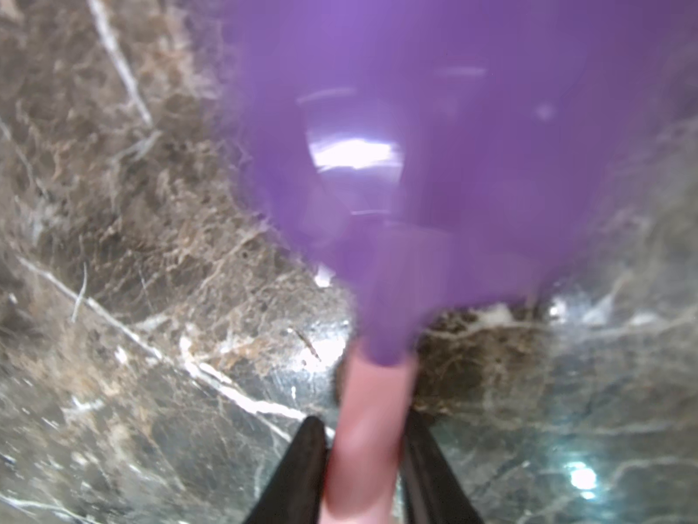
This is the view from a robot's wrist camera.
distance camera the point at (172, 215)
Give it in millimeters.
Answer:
Estimated at 102 mm.
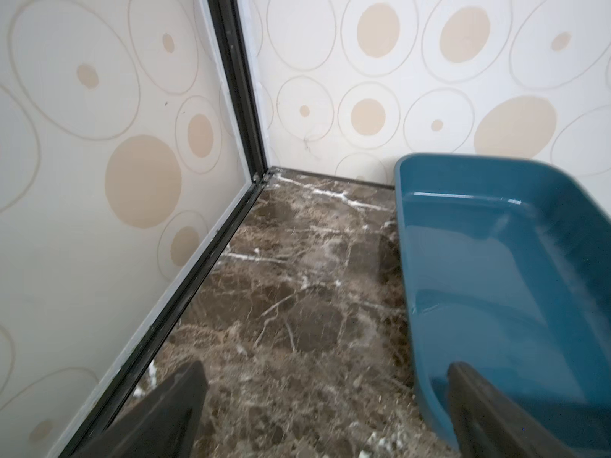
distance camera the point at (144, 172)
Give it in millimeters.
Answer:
Estimated at 322 mm.
